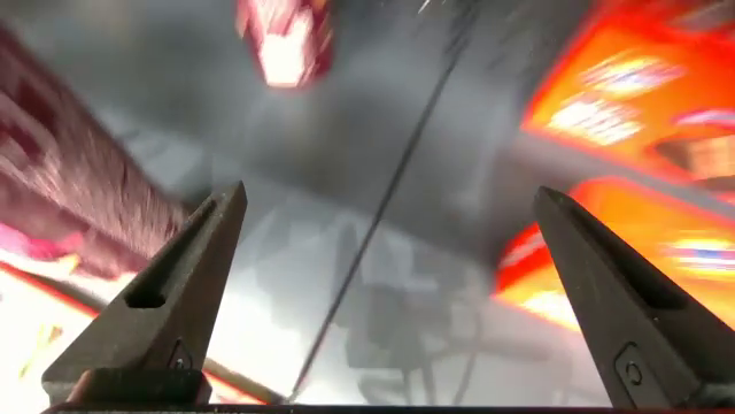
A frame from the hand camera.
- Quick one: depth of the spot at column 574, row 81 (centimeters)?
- Close to 25.5 cm.
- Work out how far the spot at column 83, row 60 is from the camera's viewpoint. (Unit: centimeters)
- The spot at column 83, row 60 sits about 33.9 cm away.
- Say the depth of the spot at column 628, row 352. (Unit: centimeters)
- 7.9 cm, roughly.
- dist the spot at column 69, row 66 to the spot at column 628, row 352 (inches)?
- I'd say 17.5 in.
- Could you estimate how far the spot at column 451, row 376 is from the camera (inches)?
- It's roughly 9.1 in from the lens.
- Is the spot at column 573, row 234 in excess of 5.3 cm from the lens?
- Yep.
